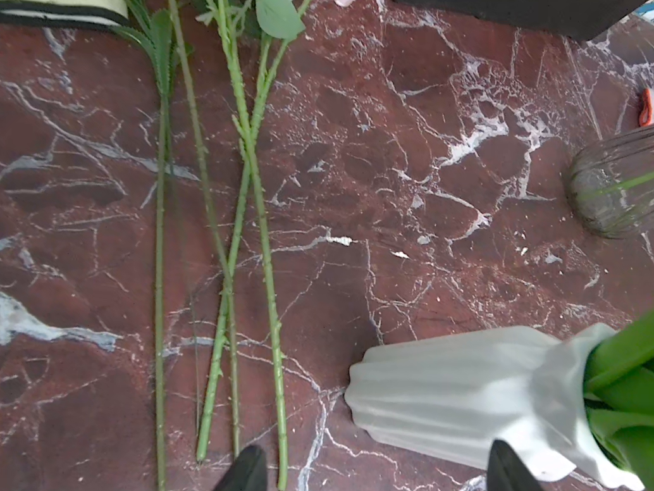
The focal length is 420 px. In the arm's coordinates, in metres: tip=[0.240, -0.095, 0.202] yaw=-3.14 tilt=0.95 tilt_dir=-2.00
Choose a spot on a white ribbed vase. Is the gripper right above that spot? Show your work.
White ribbed vase: at (465, 392)
Spot straight below the gripper: (210, 416)
Offset right in the picture ≈ 0.081 m
Offset up in the picture ≈ 0.012 m
Picture right, in the arm's axes = (cos(yaw), sin(yaw)) = (cos(-3.14), sin(-3.14)) = (-1.000, -0.002)
Picture up, in the arm's axes = (-sin(yaw), cos(yaw)) = (0.002, -1.000)
Move = offset right · picture right + offset up · picture up = 0.081 · (-1.000, -0.002) + 0.012 · (0.002, -1.000) = (-0.081, -0.012) m
Goal = tip + move = (0.240, -0.095) + (-0.081, -0.012) = (0.159, -0.107) m
Distance to move = √((-0.081)² + (-0.012)²) = 0.082 m
Lined up (within 0.02 m)? 0.082 ≥ 0.02, so no
